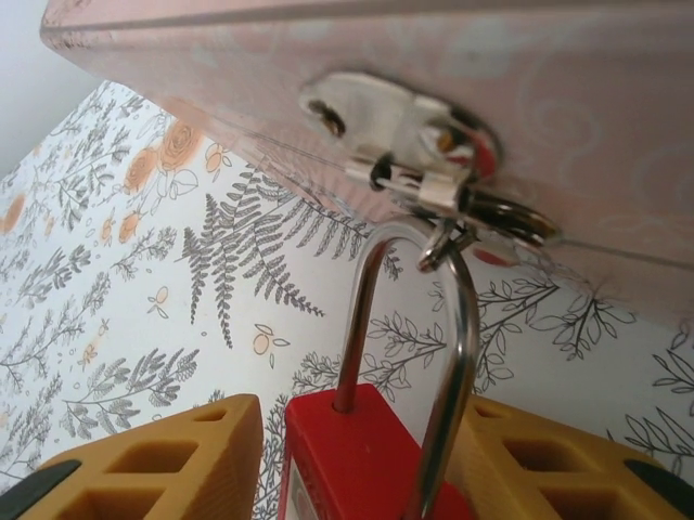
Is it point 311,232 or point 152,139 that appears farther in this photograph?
point 152,139

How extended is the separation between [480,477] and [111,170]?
294 millimetres

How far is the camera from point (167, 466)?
7.4 centimetres

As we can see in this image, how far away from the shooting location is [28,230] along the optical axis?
34.8 centimetres

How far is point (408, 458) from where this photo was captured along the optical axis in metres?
0.07

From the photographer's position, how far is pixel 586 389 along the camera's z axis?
8.9 centimetres

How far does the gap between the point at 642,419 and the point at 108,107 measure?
1.208ft

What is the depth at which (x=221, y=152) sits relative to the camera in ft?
0.67

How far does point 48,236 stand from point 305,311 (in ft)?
0.90

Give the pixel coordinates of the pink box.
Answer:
(434, 65)

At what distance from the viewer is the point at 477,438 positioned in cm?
7.0

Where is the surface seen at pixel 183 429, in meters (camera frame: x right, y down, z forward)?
(-0.029, 0.030, 0.074)

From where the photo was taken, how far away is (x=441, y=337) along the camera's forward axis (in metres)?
0.11

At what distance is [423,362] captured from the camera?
0.367 ft

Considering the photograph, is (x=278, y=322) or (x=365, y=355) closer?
(x=365, y=355)

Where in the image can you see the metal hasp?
(412, 141)

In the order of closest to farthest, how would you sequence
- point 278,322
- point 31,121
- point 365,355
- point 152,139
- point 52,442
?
point 365,355
point 278,322
point 52,442
point 152,139
point 31,121

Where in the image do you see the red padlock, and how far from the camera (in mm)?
[358,466], 75 mm

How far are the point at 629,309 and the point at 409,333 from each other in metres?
0.05

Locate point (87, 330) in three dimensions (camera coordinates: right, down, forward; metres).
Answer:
(-0.142, 0.039, 0.231)
